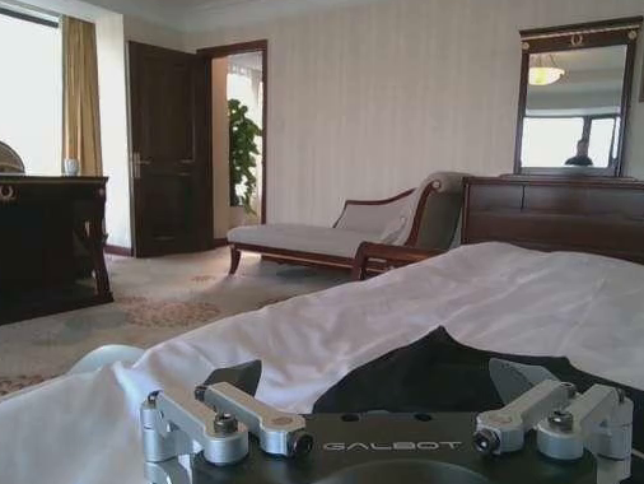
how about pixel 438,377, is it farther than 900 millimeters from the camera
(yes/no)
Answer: no
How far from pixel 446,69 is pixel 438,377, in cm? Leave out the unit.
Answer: 350.2
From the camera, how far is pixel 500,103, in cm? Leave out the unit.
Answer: 344.0
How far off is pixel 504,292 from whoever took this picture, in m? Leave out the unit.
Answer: 1.037
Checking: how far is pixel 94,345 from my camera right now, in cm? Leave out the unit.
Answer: 239.9
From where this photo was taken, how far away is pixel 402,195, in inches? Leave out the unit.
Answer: 152.9
